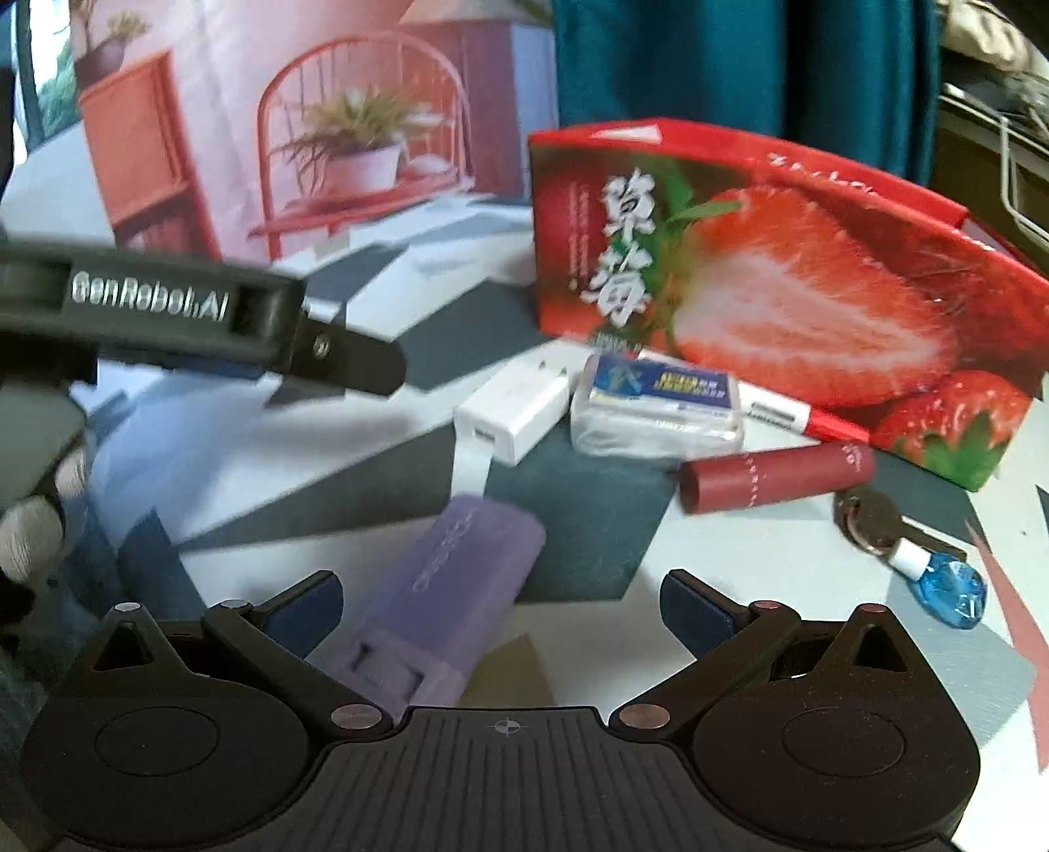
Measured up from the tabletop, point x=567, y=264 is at 0.053 metres.
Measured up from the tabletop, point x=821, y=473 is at 0.017 metres.
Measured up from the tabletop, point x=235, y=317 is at 0.122 metres.
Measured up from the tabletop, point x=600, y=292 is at 0.039 metres.
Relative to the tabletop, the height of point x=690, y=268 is 0.067 metres.
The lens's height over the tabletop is 0.156 metres.
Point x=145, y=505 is 0.000 metres above the tabletop.
